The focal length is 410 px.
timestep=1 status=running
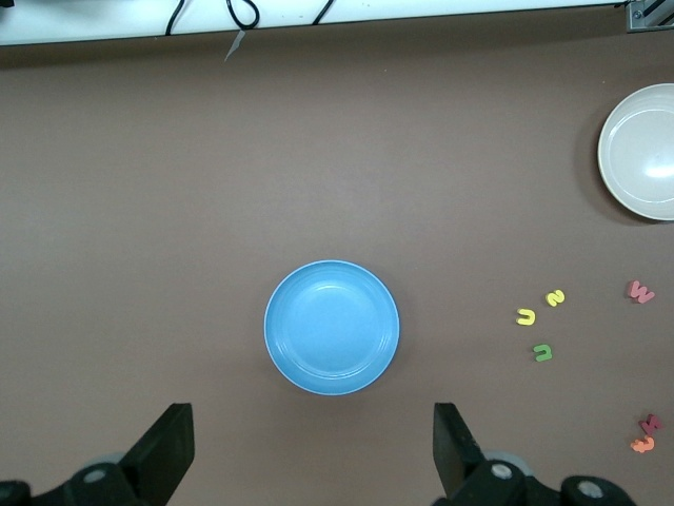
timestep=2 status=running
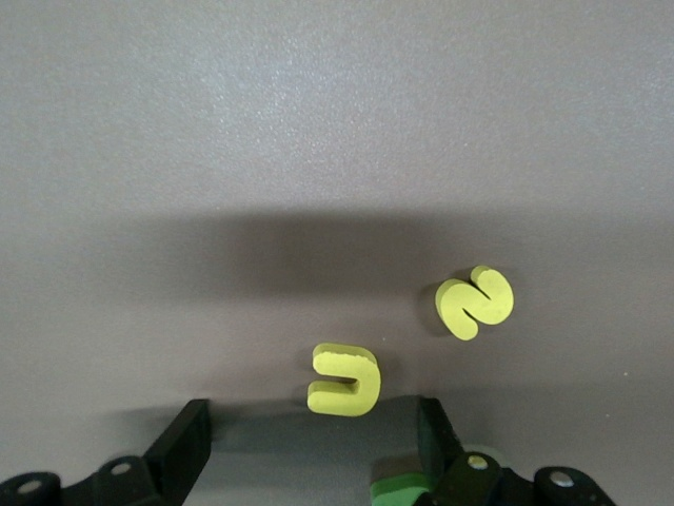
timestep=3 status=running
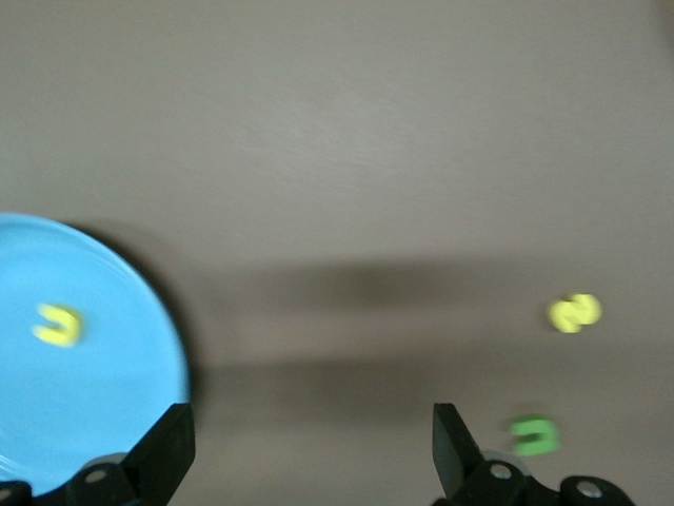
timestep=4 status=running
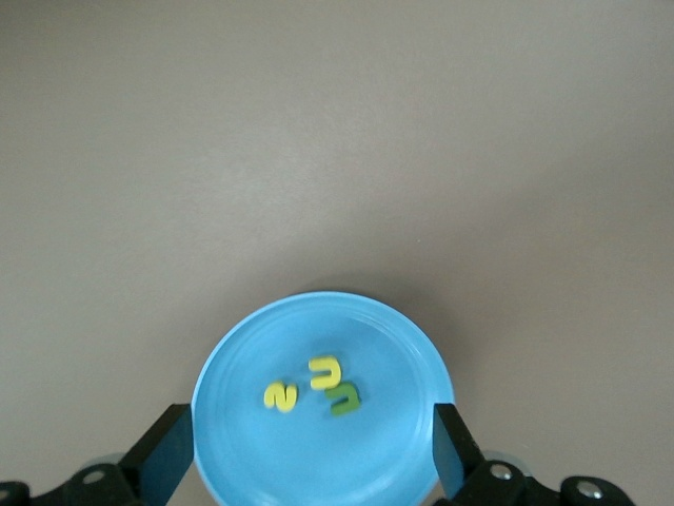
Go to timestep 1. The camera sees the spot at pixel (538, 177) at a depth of 60.9 centimetres.
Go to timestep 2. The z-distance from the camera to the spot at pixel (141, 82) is 12.4 centimetres.
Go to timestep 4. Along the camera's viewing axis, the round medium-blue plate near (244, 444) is 31.4 centimetres out.
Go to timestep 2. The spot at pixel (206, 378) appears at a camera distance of 14.4 centimetres.
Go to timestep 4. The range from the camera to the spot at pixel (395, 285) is 32.5 centimetres.
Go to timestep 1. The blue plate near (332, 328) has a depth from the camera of 61.1 centimetres.
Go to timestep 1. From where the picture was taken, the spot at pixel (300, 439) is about 61.8 centimetres away.
